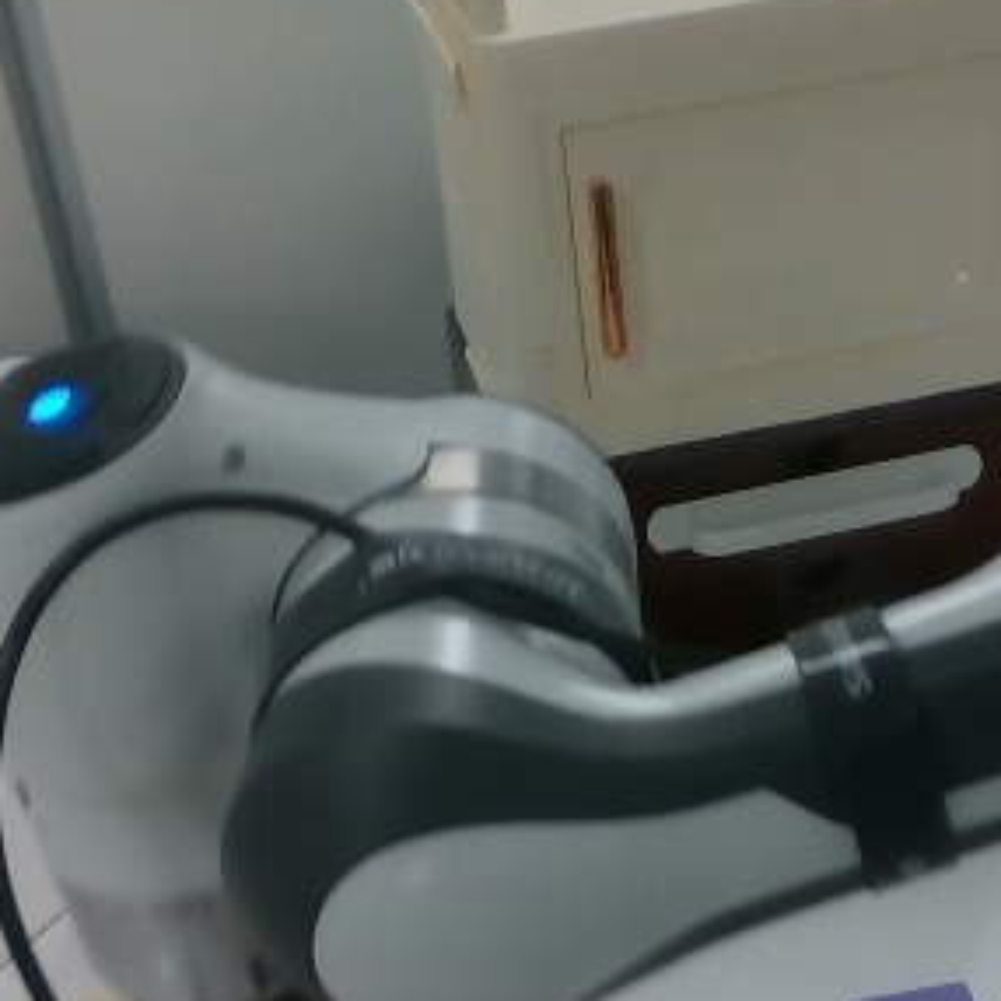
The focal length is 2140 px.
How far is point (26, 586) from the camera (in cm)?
50.7
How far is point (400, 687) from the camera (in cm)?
46.8
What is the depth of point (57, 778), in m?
0.547
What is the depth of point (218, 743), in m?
0.546
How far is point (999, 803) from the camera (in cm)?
47.6
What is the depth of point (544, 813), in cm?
45.5
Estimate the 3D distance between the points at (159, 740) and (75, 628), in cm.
4.0
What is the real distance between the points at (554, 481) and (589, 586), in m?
0.036
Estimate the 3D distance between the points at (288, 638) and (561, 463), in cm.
8.6
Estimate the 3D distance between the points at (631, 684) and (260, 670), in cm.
10.3
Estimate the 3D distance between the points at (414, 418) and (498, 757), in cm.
12.4
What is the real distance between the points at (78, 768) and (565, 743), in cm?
15.0
